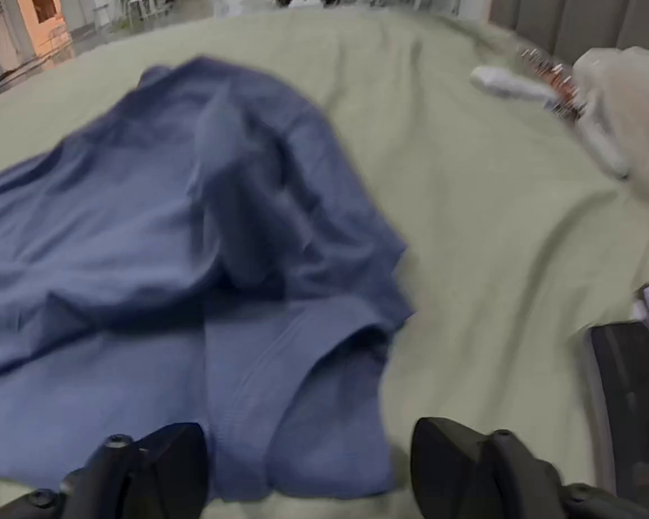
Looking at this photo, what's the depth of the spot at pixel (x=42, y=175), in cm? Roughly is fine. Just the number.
22
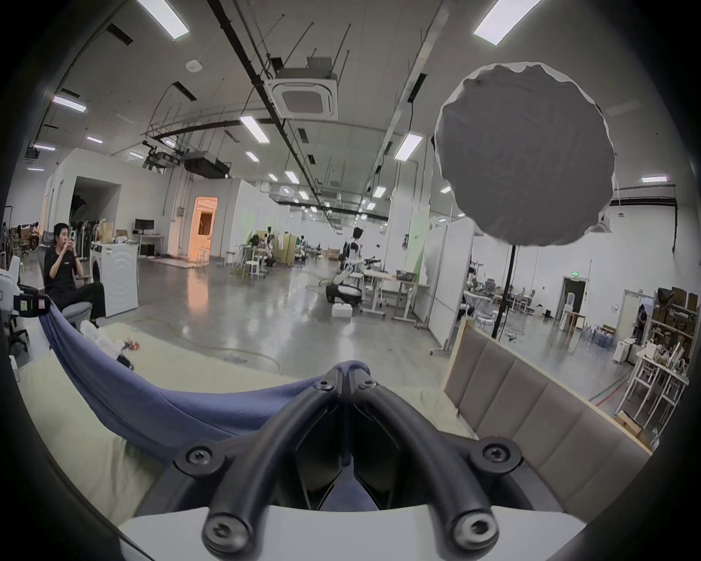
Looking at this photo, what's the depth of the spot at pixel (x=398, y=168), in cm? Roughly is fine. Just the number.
531
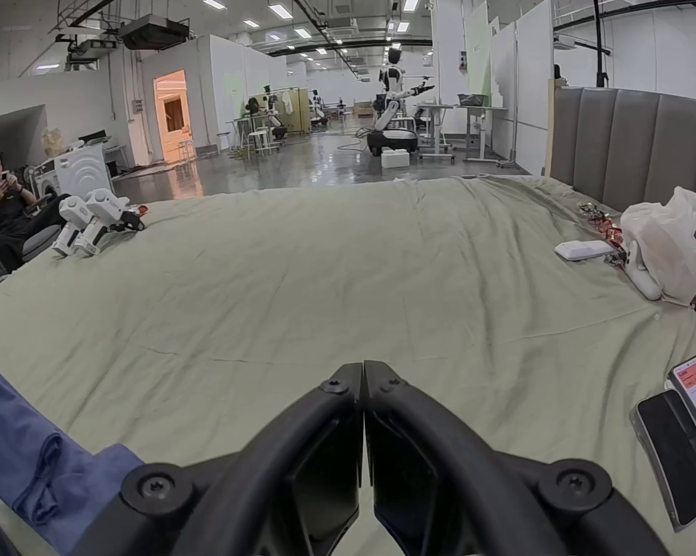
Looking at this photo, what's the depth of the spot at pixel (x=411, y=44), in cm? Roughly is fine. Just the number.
513
